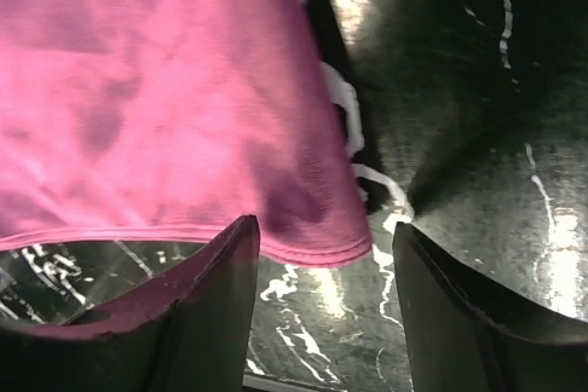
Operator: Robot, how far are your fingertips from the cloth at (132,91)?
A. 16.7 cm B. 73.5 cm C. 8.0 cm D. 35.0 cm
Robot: C
